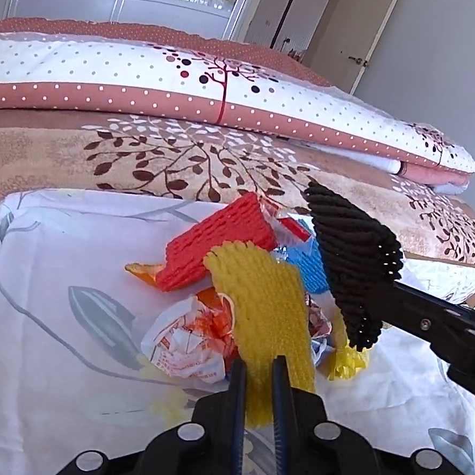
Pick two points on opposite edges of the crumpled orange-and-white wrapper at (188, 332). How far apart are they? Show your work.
Real span ≈ 5.1 cm
Edges: (180, 377), (195, 296)
Span in the image = √((195 − 180)² + (377 − 296)²) = 82 px
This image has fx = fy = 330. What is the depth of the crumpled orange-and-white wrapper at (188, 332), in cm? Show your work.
Distance = focal length × real span / span in the image = 330 × 5.1 / 82 = 20.5 cm
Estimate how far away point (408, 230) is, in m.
0.562
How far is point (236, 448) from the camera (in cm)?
7.6
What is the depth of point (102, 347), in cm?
20.4
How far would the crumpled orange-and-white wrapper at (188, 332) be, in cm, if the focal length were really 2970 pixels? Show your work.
Distance = focal length × real span / span in the image = 2970 × 5.1 / 82 = 184.7 cm
